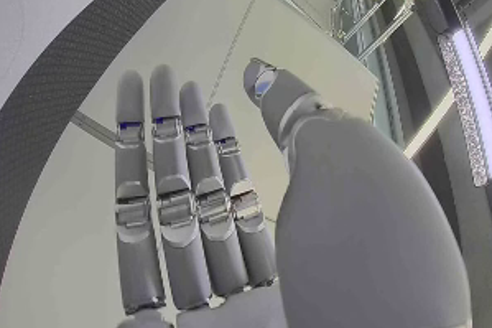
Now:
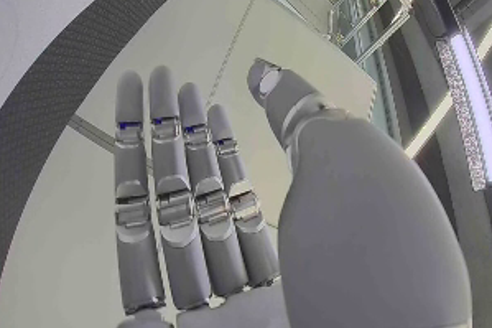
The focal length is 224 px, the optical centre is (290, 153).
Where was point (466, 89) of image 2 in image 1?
[468, 85]
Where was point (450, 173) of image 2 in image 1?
[451, 170]
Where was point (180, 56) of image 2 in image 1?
[182, 53]
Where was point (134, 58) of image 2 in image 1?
[135, 57]
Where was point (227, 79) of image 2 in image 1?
[230, 76]
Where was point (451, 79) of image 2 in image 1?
[453, 76]
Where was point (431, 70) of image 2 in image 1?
[433, 66]
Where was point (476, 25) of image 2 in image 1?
[478, 23]
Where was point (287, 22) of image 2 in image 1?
[289, 18]
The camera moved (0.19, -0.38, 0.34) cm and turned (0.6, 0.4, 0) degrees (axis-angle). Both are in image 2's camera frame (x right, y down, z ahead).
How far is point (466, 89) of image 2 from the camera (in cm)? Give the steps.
In image 1: (468, 85)
Lens distortion: too large to triangulate
Estimated depth ≈ 50.8 cm
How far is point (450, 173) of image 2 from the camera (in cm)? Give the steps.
In image 1: (451, 170)
Lens distortion: too large to triangulate
Estimated depth ≈ 198.3 cm
